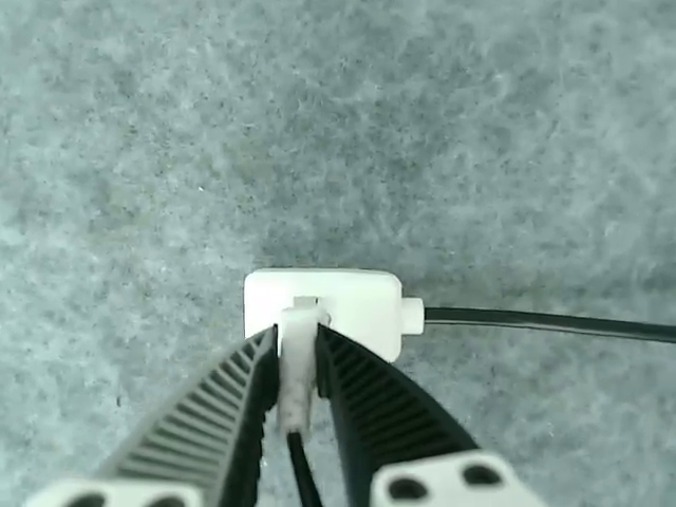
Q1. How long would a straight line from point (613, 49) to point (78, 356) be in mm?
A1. Roughly 183 mm in a straight line.

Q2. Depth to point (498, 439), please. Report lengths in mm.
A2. Looks like 158 mm.

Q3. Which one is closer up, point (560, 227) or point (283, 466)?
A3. Point (560, 227) is closer to the camera.

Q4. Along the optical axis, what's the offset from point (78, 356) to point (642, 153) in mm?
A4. Something like -27 mm.

